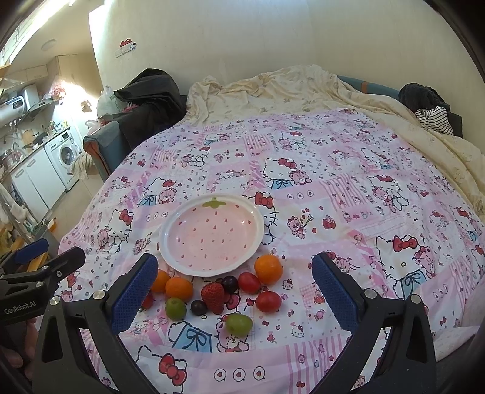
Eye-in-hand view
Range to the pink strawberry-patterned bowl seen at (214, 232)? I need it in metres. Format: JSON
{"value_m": 0.365}
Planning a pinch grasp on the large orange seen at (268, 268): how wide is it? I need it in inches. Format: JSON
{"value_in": 1.5}
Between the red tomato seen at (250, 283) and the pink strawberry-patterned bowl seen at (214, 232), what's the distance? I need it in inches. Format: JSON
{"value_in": 5.6}
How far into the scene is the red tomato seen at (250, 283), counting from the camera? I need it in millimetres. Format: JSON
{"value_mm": 250}
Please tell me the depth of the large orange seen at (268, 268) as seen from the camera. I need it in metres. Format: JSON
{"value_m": 0.251}
